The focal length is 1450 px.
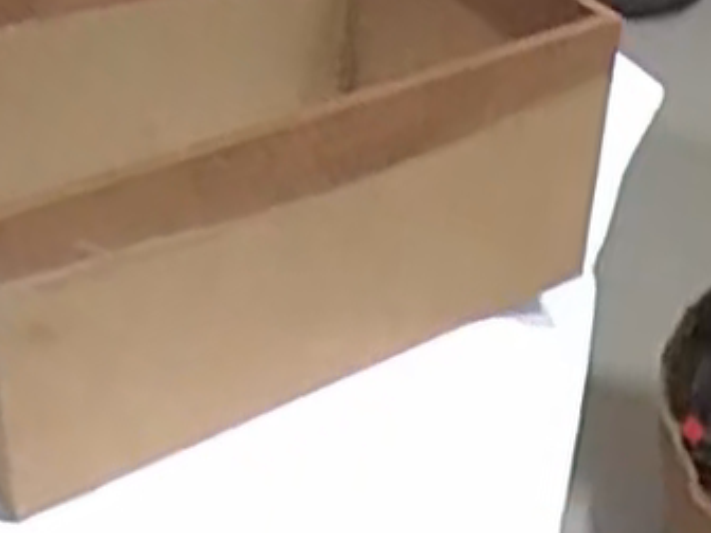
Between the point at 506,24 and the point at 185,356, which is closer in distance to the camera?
the point at 185,356

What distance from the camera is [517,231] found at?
23.95 inches

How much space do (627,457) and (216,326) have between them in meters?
0.999

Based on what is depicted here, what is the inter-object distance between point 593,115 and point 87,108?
22.1 cm

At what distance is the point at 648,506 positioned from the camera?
4.650 ft

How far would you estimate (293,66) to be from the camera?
697mm

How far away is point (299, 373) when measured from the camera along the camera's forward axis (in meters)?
0.576

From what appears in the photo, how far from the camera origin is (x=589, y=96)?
1.848ft

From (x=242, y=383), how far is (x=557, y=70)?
166 millimetres

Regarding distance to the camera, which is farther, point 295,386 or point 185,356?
point 295,386

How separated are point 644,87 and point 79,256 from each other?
1.420 ft

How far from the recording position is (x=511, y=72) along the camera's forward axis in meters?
0.522

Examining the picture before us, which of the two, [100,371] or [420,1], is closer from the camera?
[100,371]

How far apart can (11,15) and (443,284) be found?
0.675 feet

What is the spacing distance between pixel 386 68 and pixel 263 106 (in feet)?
0.223

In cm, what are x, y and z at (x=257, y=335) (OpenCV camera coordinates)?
(-3.6, 2.5, 53.8)

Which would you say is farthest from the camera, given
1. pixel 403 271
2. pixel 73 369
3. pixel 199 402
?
pixel 403 271

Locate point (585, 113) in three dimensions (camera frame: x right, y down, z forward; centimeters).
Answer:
(9.1, -6.1, 57.0)

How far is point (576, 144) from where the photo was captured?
0.584 metres

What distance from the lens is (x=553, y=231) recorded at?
613mm

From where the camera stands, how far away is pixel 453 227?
1.939ft

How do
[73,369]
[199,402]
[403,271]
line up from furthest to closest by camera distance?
[403,271]
[199,402]
[73,369]

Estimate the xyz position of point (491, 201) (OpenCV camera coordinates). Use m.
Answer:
(0.056, -0.026, 0.589)
